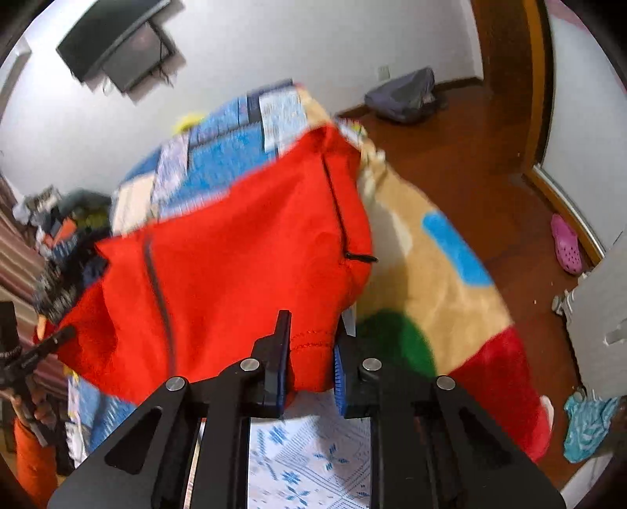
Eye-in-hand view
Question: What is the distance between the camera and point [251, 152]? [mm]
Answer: Point [251, 152] sits about 513mm away.

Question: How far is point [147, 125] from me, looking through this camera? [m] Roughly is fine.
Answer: 1.08m from the camera.

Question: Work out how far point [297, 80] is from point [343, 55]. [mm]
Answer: approx 327mm

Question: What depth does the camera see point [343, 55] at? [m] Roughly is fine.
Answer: Looks like 1.02m.

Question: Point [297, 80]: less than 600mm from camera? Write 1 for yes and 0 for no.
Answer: 0

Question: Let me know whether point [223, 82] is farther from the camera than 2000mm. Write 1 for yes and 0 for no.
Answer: 0

